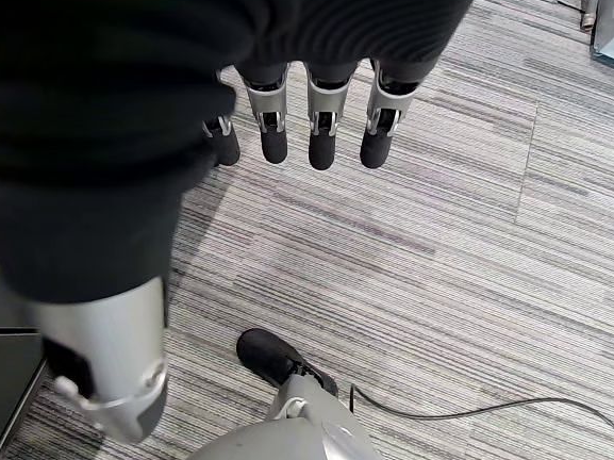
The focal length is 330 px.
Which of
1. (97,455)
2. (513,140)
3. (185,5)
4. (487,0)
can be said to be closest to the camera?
(185,5)

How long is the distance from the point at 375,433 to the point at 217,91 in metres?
0.593

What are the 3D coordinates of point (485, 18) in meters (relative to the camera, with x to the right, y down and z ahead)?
(0.418, -0.494, 0.809)

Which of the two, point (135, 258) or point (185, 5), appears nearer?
point (185, 5)

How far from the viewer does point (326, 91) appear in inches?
6.10

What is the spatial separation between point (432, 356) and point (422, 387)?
5.3 centimetres

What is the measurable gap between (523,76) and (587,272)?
439mm

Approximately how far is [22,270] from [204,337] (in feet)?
1.728

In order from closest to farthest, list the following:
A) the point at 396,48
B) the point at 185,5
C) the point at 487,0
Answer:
1. the point at 185,5
2. the point at 396,48
3. the point at 487,0

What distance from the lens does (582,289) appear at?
24.48 inches

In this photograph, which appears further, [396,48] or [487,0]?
[487,0]

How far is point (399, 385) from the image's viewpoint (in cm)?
55.3

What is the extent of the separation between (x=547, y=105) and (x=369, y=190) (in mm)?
443

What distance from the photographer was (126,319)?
0.089 metres

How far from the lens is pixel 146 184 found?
6.9 centimetres

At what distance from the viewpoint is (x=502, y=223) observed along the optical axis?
65.4cm

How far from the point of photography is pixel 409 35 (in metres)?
0.076

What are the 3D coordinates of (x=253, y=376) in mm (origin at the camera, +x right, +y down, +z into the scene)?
(-87, 241, 543)

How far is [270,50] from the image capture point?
0.249ft

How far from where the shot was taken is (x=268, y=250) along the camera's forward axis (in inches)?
24.05

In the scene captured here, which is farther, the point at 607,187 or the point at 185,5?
the point at 607,187

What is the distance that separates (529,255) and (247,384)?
55.9 cm

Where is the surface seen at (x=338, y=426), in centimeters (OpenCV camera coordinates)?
(2.8, 17.4, 29.3)
